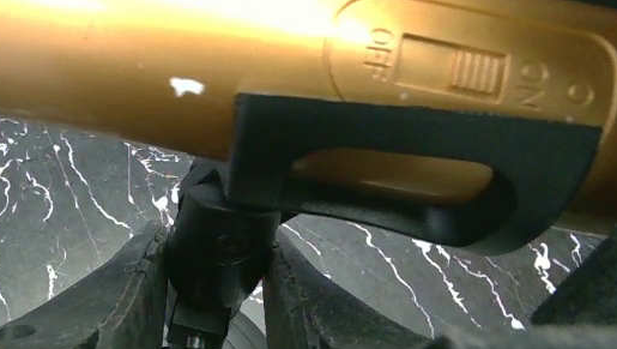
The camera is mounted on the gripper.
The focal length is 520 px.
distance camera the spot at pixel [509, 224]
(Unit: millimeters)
80 mm
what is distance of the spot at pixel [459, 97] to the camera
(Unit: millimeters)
71 mm
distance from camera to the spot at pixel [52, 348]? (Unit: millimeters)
56 mm
